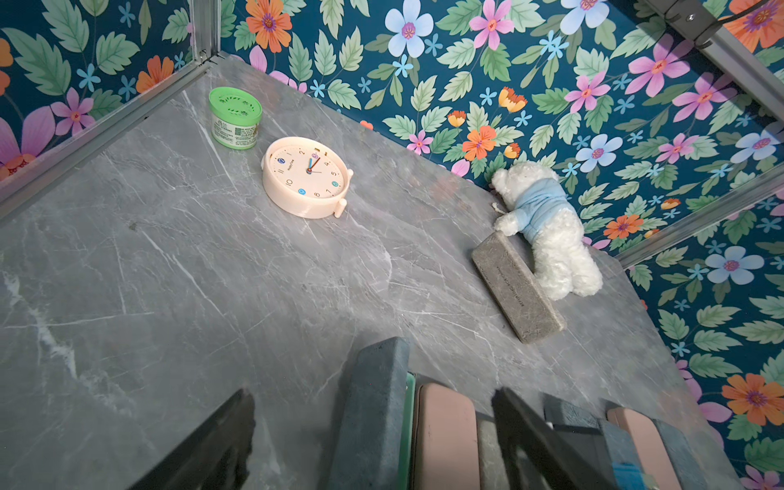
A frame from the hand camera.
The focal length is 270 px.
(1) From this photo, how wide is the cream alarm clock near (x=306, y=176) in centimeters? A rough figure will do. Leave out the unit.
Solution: 12
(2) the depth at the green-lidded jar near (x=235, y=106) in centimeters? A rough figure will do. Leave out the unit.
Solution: 39
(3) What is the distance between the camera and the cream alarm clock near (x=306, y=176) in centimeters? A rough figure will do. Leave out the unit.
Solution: 40
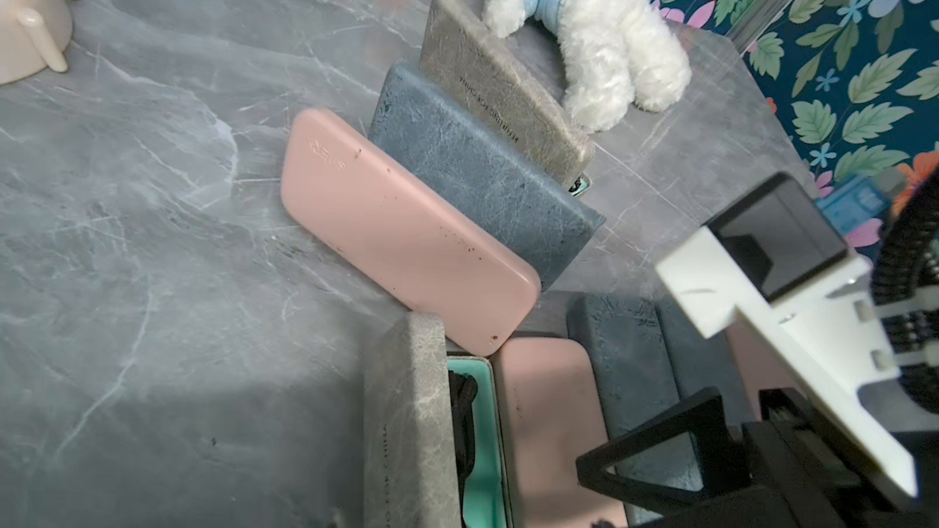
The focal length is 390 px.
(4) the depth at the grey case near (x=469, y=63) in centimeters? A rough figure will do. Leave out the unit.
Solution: 29
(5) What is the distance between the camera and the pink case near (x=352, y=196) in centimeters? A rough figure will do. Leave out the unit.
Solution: 22
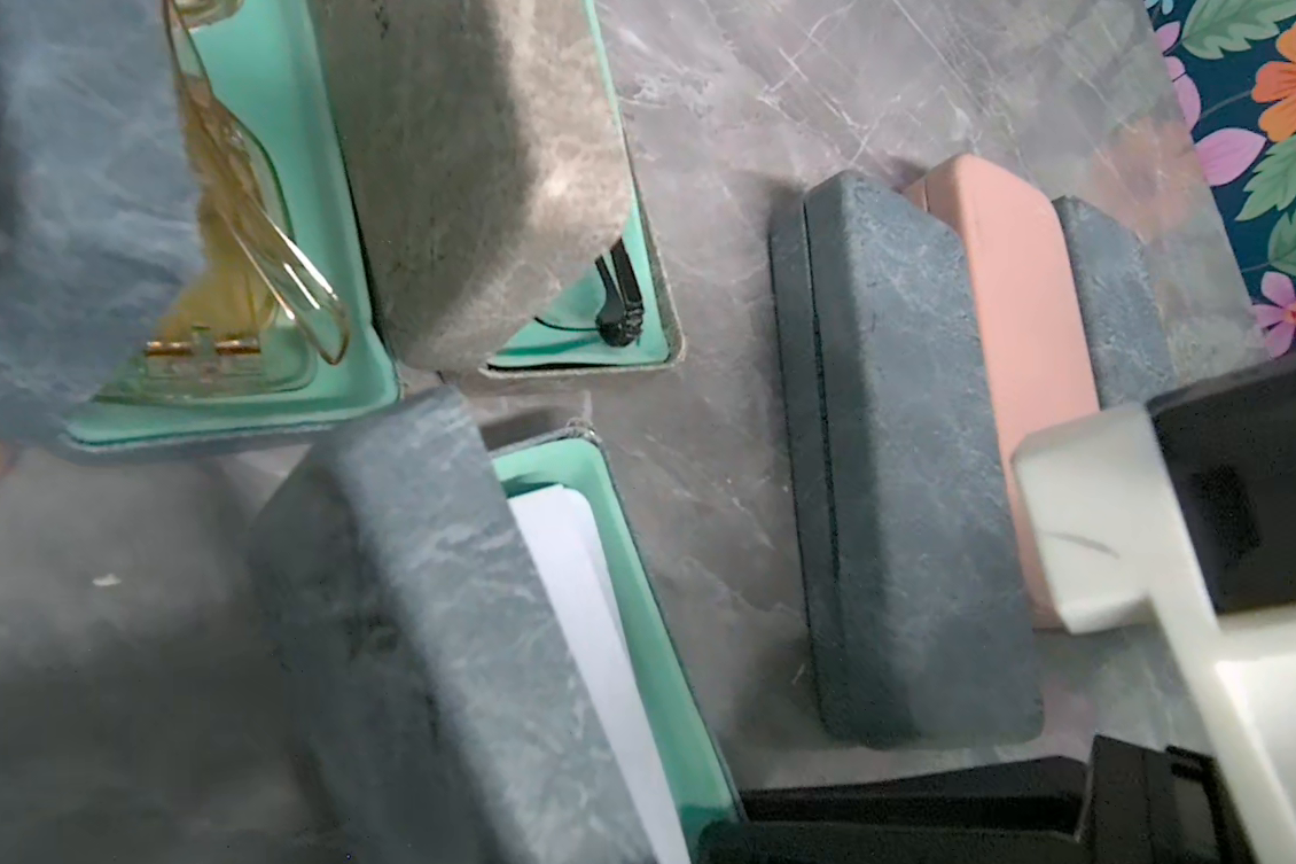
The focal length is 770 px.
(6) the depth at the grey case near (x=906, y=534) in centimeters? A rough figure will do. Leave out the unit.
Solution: 21
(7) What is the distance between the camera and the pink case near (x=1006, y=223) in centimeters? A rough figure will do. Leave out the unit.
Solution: 29
